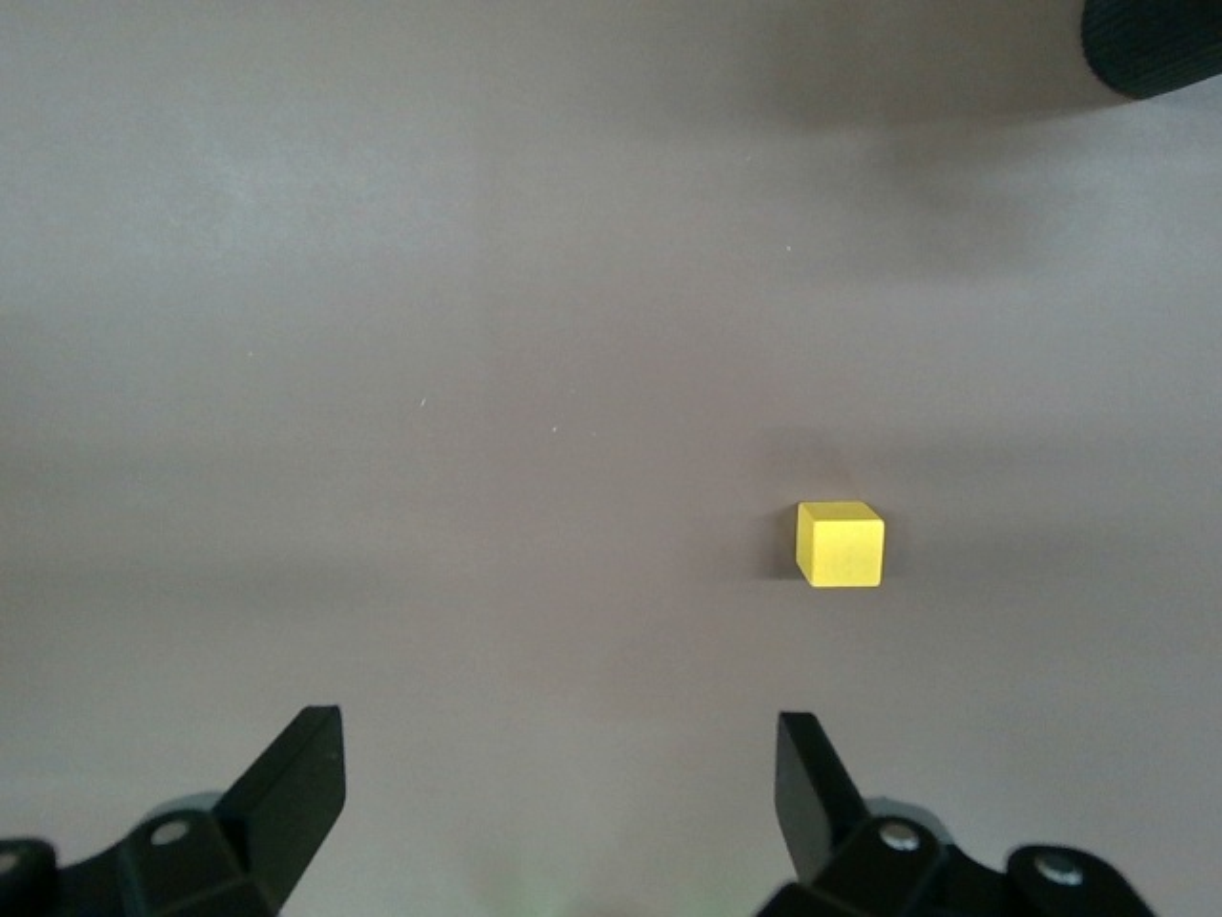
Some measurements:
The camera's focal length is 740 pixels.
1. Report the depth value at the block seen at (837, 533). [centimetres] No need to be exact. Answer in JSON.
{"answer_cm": 52}
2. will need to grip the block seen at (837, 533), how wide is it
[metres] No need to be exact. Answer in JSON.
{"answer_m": 0.06}
